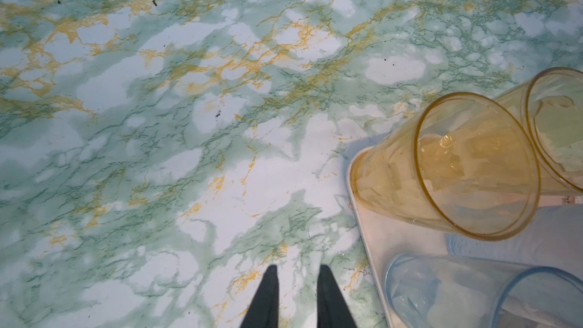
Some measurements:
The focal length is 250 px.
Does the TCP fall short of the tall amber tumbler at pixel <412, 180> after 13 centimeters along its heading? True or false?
False
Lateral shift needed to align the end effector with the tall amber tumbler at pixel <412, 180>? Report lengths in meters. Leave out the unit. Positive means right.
0.069
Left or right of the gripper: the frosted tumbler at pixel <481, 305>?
right
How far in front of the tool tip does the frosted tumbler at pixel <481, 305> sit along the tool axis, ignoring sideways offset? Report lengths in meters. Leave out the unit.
0.021
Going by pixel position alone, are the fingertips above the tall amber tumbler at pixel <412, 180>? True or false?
False
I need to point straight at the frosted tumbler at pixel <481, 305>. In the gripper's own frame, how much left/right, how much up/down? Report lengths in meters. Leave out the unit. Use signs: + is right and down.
0.102, 0.054
